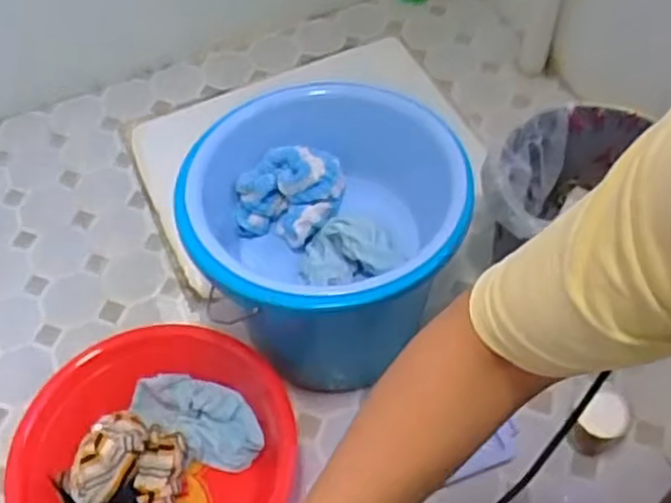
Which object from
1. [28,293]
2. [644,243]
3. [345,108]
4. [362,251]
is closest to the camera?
[644,243]

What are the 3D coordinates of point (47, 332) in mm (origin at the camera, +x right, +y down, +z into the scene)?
(-429, 120, 1063)

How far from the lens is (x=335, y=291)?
2.401 feet

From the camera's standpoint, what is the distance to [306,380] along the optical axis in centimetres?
96.3

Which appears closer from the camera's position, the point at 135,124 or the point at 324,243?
the point at 324,243

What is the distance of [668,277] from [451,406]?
17.8cm

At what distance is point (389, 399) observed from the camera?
453 millimetres

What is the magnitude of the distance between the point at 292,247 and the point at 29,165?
0.594 meters

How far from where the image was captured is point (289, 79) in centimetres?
135.6

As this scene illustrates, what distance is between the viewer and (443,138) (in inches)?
37.28

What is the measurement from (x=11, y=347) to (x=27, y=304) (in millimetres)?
73

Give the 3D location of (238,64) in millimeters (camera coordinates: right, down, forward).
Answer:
(-185, -356, 1377)

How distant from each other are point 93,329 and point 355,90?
1.717ft

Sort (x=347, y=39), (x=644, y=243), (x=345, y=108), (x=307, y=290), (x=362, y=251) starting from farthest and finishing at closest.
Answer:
(x=347, y=39), (x=345, y=108), (x=362, y=251), (x=307, y=290), (x=644, y=243)

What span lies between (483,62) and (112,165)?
671 millimetres

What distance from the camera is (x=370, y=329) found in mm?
954

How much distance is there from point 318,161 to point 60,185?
53.3cm

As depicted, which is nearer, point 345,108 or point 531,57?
point 345,108

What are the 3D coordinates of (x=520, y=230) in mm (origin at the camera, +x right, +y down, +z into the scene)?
(207, -24, 823)

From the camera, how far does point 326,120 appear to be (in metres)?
0.913

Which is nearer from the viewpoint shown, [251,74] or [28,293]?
[28,293]

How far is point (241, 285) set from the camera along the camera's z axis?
0.754 meters

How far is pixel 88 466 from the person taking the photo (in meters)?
0.865
